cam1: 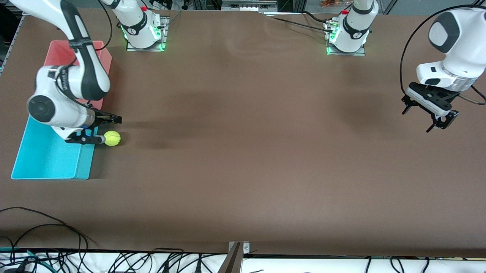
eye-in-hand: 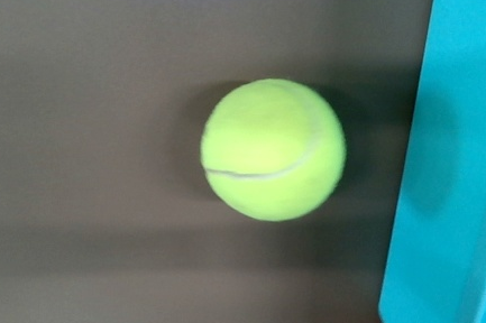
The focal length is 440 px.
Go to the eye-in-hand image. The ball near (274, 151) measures 0.065 m across.
